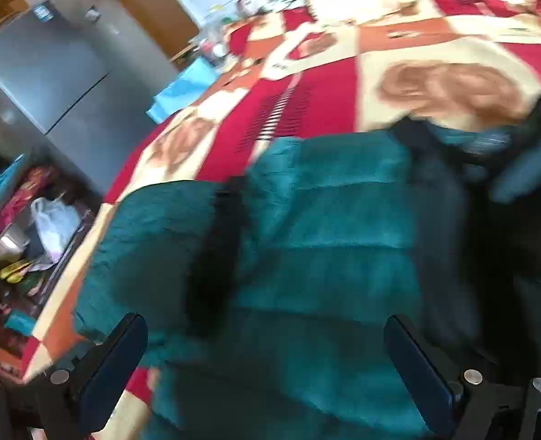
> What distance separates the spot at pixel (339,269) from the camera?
about 166 mm
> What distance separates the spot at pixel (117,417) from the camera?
about 197 mm
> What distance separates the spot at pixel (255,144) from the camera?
about 391 mm
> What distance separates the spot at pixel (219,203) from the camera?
about 226 mm
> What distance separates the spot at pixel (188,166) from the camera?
about 452 mm
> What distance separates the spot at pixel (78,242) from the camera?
about 1236 mm
